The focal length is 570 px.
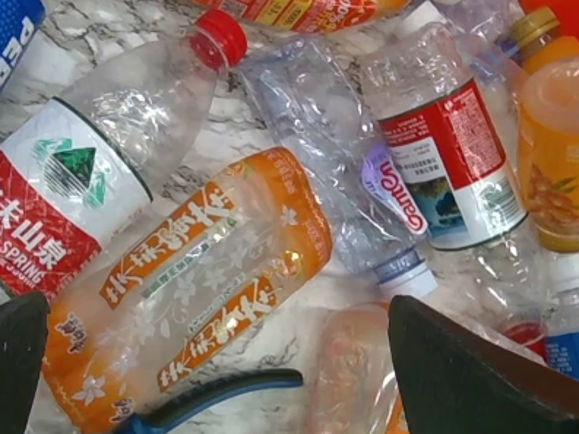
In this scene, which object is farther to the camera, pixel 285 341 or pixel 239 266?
pixel 285 341

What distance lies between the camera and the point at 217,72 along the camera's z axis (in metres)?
0.314

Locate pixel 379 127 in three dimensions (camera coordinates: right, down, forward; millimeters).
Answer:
(55, -55, 360)

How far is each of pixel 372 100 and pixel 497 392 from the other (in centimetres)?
27.7

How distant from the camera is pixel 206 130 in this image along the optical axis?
34.5cm

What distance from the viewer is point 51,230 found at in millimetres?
249

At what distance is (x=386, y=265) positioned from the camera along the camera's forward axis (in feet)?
1.132

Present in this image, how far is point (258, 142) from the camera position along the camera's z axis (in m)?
0.358

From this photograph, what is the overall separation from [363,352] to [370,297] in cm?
8.6

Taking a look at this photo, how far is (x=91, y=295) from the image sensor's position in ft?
0.883

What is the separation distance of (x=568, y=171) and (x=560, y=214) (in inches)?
1.37

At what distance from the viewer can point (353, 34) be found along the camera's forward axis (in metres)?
0.401

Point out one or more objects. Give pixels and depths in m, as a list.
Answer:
- orange-label bottle [195, 273]: 0.281 m
- red-label bottle [34, 206]: 0.245 m

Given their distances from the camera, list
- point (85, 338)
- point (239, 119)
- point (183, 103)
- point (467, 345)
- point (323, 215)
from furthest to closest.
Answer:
point (239, 119), point (323, 215), point (183, 103), point (85, 338), point (467, 345)

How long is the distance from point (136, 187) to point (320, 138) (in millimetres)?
137

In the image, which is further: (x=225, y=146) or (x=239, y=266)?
(x=225, y=146)

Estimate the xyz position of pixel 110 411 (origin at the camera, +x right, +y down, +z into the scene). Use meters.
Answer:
(-0.083, 0.090, 0.258)

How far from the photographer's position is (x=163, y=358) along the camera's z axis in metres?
0.271
